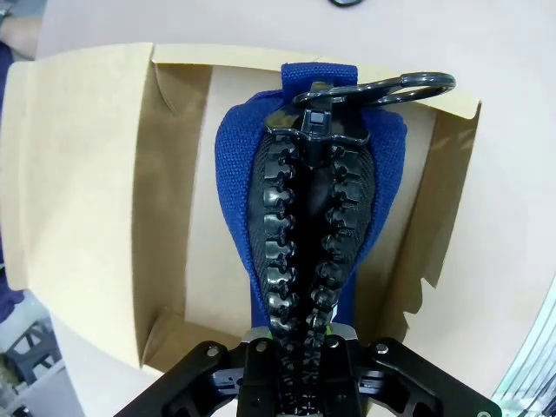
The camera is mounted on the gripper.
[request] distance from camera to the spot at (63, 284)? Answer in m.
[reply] 0.226
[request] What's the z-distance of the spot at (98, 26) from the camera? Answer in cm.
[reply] 24.1
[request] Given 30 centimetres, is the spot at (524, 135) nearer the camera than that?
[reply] yes
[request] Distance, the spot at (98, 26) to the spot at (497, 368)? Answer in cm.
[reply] 54.9
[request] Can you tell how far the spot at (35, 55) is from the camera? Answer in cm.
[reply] 26.2
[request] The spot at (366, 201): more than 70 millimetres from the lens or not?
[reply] yes
